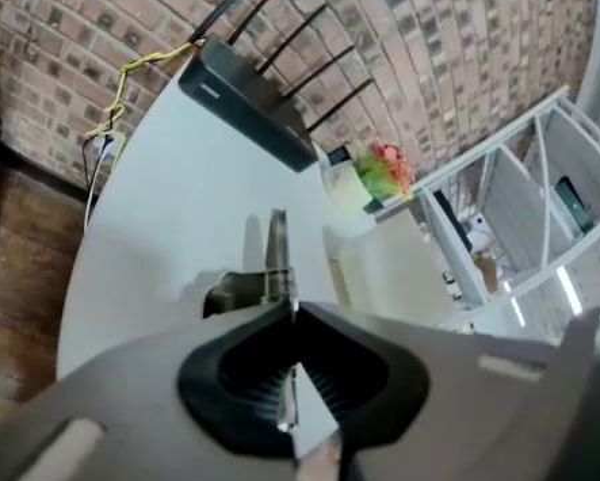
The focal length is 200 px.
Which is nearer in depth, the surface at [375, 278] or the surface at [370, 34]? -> It's the surface at [375, 278].
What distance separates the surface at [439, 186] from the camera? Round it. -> Somewhere near 0.95 m.
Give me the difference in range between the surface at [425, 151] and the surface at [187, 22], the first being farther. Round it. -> 0.47 m.
